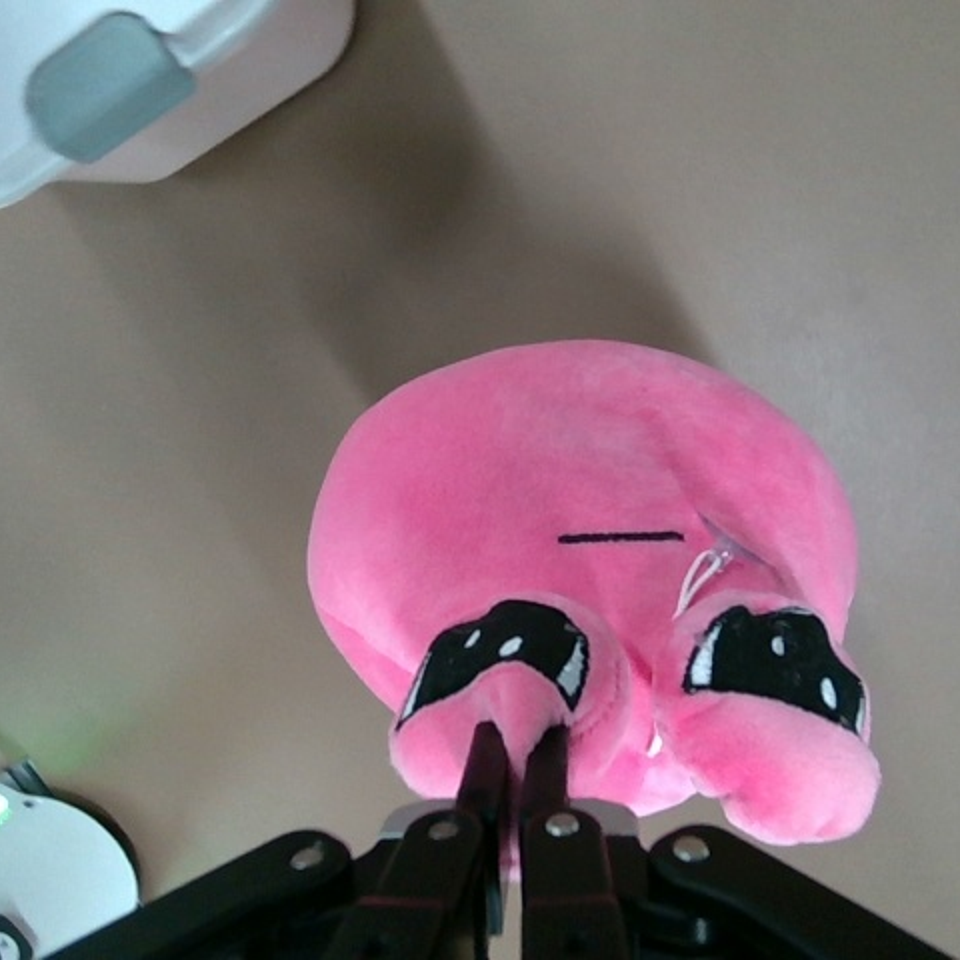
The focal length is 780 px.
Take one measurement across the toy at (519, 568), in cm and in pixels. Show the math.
Real size ≈ 16.8 cm
Edge pixels: (310, 540), (847, 613)
Size in the image = √((847 - 310)² + (613 - 540)²) = 542 px
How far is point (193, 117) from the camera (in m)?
0.372
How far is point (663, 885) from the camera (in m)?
0.107
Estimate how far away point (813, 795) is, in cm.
16.0
